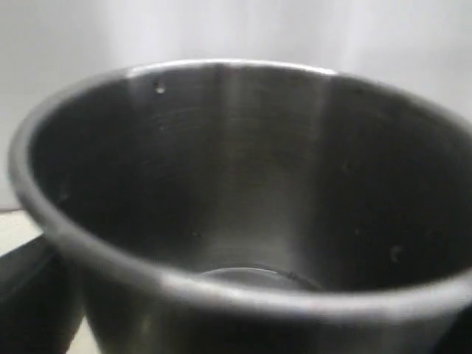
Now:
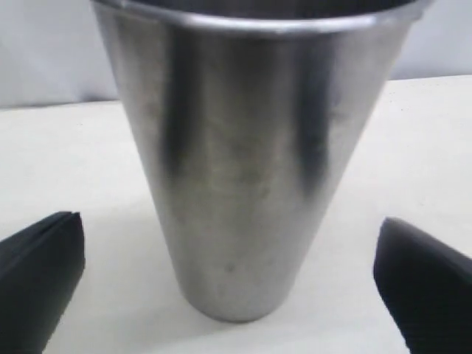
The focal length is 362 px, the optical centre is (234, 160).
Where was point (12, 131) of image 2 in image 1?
out of view
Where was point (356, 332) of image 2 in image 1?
out of view
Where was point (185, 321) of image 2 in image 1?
out of view
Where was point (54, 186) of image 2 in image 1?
out of view
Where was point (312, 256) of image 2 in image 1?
out of view
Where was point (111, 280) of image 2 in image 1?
out of view
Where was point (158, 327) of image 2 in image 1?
out of view
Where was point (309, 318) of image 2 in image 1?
out of view
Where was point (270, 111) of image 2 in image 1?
out of view
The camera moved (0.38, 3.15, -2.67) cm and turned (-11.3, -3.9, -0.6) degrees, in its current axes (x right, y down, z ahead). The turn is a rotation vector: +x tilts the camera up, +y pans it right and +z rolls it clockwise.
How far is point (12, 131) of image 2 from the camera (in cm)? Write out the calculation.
Match in image 1: out of view, so can't triangulate
Depth by eye: about 26.8 cm
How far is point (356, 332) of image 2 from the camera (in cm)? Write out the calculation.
Match in image 1: out of view, so can't triangulate
Depth by eye: about 16.6 cm
